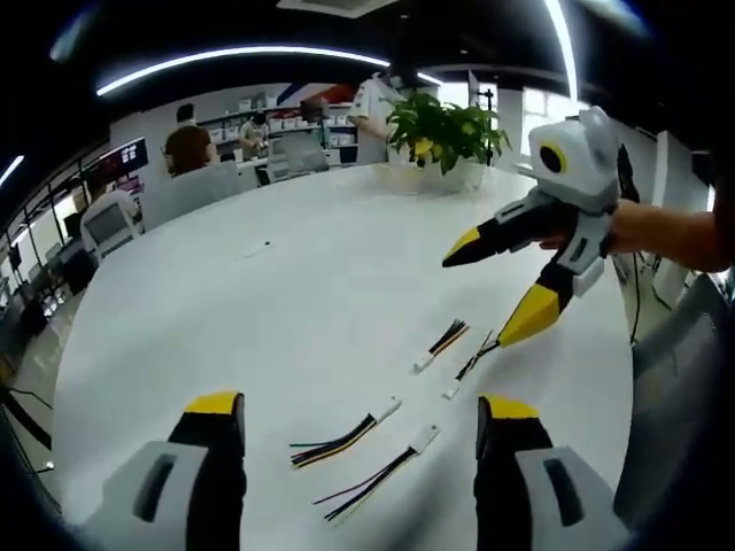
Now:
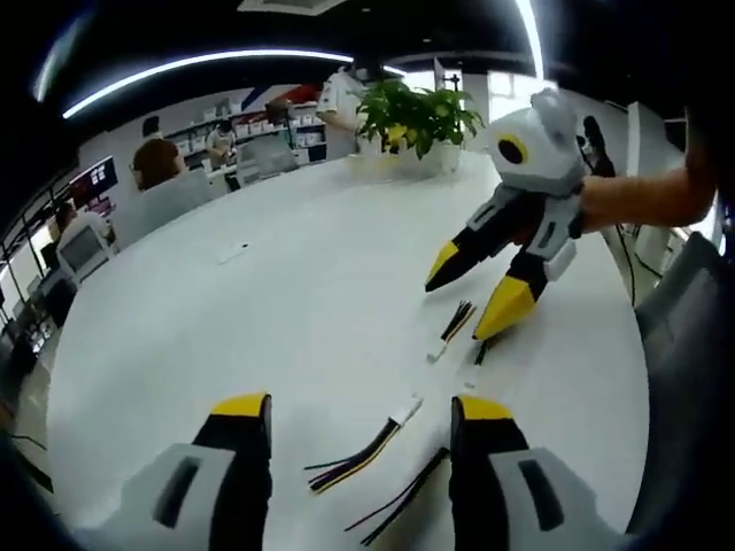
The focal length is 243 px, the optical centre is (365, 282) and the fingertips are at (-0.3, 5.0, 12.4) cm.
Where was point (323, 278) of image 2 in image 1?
[336, 283]
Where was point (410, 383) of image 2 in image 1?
[393, 387]
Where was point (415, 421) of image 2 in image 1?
[392, 421]
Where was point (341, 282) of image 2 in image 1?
[352, 289]
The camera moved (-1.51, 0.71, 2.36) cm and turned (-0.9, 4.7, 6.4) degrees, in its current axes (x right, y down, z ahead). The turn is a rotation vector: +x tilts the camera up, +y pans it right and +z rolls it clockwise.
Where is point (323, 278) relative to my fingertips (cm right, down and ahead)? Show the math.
Same point in image 1: (336, 283)
Lens distortion: small
Corrected for the turn = (336, 283) rotated by (0.9, -4.7, -6.4) degrees = (316, 284)
Shift in x = 316 − 323 = -7 px, too small to triangulate
Estimated depth ≈ 27.5 cm
Right of the camera ≈ -4.9 cm
Down from the camera ≈ -0.5 cm
Offset = (right, down, depth) − fingertips = (-4.9, -0.5, 27.5) − (-0.3, 5.0, 12.4) = (-4.6, -5.5, 15.1) cm
Between the fingers? no
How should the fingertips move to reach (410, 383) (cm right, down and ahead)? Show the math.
Same point in image 1: (393, 387)
Lens distortion: small
Corrected for the turn = (393, 387) rotated by (0.9, -4.7, -6.4) degrees = (384, 379)
Shift in x = 384 − 410 = -26 px
Pixels from centre = 384 − 365 = 19 px
Depth = (focal length × move right − pixels from centre × move ahead) / shift = (243 × (-1.51) − 19 × 2.36) / (-26) = (-366.93 − 44.84) / (-26) = -411.77 / (-26) = 15.8 cm
Right of the camera ≈ 3.1 cm
Down from the camera ≈ 7.1 cm
Offset = (right, down, depth) − fingertips = (3.1, 7.1, 15.8) − (-0.3, 5.0, 12.4) = (3.4, 2.1, 3.4) cm
Between the fingers? no
